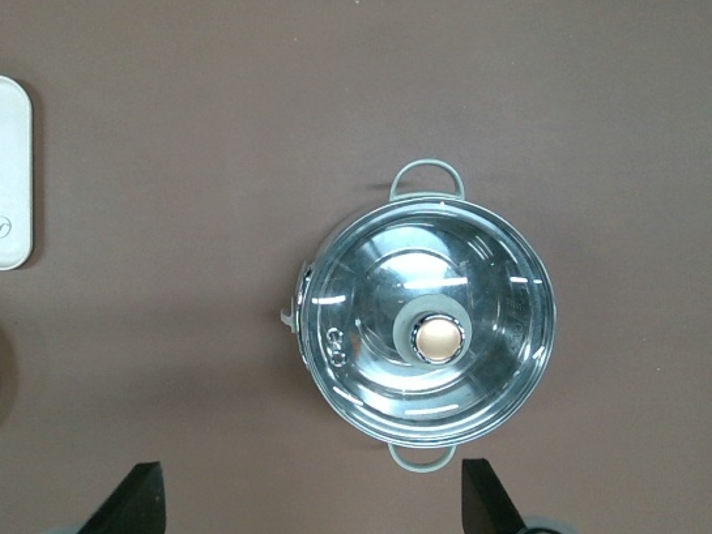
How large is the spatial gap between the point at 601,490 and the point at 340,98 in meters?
0.576

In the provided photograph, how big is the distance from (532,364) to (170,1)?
21.81 inches

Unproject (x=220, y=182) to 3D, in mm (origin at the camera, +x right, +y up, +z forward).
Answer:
(-159, 99, 591)

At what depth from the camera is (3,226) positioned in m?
0.589

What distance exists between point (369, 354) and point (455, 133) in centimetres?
27.6

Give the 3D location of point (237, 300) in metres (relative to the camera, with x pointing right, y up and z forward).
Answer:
(-0.142, -0.041, 0.602)

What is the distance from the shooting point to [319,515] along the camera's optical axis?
62.0 cm

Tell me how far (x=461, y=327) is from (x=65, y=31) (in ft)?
1.796

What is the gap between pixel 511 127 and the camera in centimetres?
59.2

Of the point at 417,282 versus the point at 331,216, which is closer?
the point at 417,282

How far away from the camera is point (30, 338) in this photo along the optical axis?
60.2 cm

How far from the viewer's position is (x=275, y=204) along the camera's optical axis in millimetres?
594

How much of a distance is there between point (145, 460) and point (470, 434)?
0.401 metres

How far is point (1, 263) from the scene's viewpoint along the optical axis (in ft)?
1.941

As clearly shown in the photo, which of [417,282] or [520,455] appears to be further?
[520,455]

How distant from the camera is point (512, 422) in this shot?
0.616 meters

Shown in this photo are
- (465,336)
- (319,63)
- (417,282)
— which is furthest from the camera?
(319,63)

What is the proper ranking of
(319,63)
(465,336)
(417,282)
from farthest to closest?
(319,63), (417,282), (465,336)

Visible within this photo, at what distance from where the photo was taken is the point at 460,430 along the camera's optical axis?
0.494 meters

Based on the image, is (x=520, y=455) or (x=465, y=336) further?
(x=520, y=455)

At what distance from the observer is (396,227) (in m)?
0.517

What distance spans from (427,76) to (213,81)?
0.245 metres

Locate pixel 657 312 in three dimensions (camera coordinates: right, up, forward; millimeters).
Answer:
(365, -55, 611)
